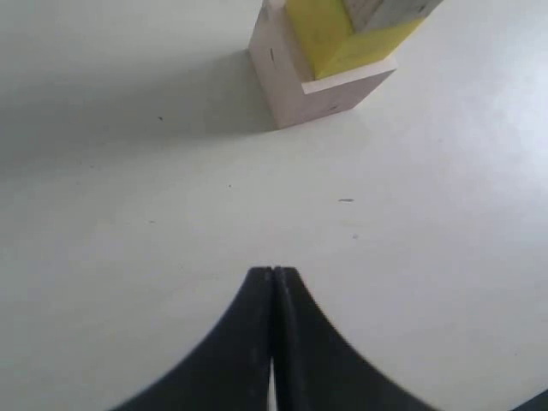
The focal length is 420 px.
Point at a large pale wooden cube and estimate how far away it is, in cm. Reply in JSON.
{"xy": [300, 98], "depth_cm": 31.2}
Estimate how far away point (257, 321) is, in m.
0.086
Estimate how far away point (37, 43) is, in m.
0.343
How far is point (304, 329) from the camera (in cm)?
8.3
